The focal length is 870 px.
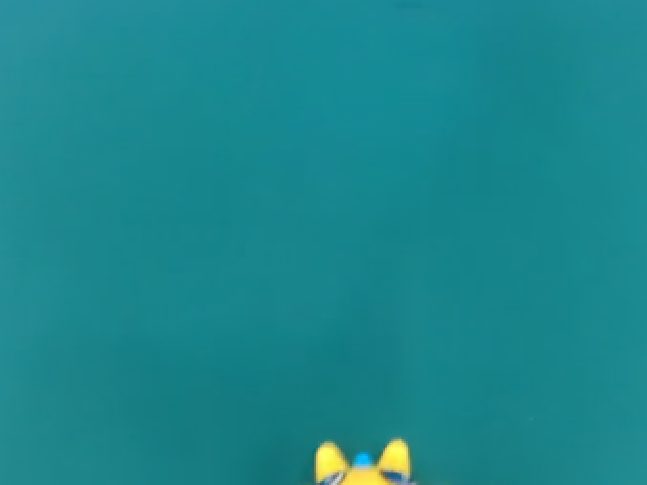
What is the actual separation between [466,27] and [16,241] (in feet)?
0.573

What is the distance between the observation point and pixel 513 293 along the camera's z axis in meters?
0.297

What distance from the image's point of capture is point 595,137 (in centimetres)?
30.3

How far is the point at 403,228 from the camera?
11.93 inches

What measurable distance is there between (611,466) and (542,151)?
111 millimetres

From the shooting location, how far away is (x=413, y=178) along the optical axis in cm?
30.5

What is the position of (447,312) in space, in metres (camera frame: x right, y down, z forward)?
(0.043, 0.024, 0.298)

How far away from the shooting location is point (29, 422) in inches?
11.93

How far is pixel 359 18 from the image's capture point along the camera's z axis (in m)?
0.315

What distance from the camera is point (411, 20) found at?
313mm

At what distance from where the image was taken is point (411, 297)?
11.78 inches

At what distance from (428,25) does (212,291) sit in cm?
12.1

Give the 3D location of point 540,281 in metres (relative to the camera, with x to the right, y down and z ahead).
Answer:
(0.075, 0.014, 0.297)

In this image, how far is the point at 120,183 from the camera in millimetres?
312

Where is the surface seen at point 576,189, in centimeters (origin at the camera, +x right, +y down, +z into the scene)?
(8.8, -1.8, 30.1)

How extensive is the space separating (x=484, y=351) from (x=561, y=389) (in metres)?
0.029

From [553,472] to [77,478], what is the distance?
0.161 m
